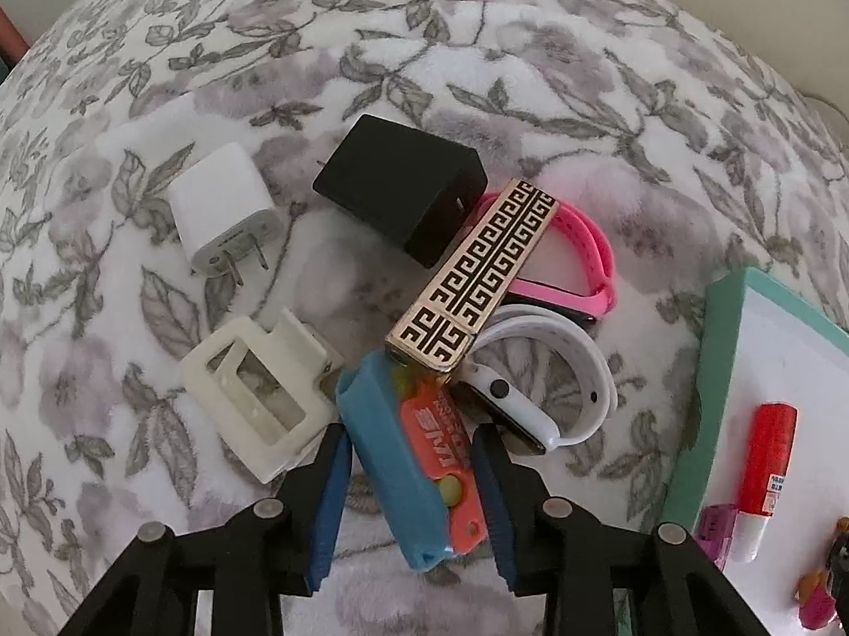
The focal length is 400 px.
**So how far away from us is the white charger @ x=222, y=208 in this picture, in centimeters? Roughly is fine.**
Around 13 centimeters.

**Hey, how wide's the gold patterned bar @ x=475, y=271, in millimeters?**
Around 20 millimeters.

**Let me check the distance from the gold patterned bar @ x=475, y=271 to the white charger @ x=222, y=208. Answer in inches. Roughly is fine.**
Around 4 inches.

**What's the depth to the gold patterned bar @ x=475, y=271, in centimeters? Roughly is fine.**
Around 12 centimeters.

